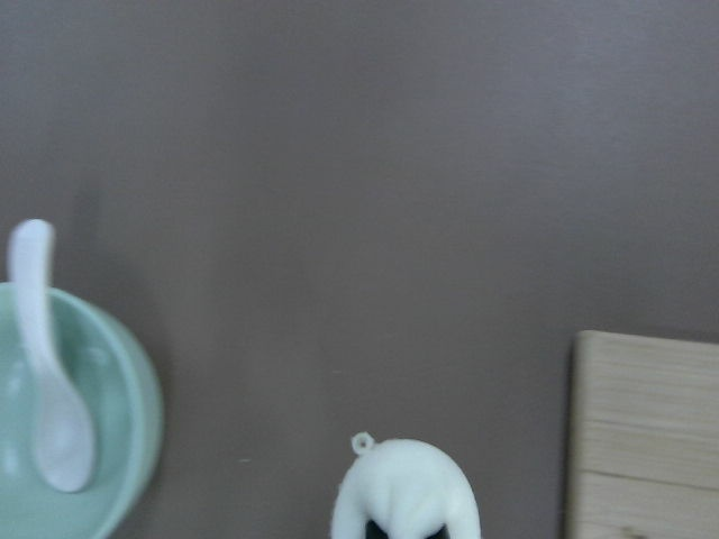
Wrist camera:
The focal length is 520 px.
The distance between the lens and the point at (107, 138) is 31.2 cm.
From the viewpoint of this photo, the point at (658, 181) is 26.3 cm away.
The point at (447, 70) lies at roughly 28.7 cm from the camera.
Seen from the camera, of the point at (73, 47) and the point at (85, 354) the further one is the point at (73, 47).
